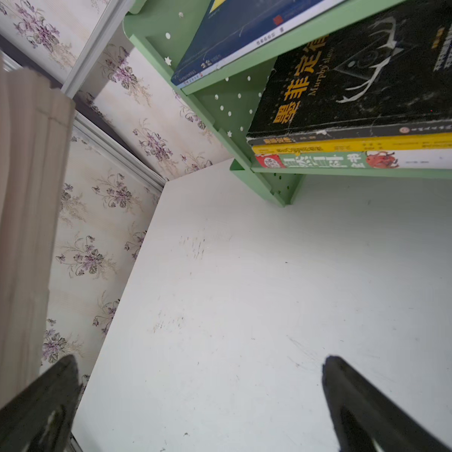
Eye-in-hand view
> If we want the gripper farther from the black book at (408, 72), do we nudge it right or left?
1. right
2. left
2
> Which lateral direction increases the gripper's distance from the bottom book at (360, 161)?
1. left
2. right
1
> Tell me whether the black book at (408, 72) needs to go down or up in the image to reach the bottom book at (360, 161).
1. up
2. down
2
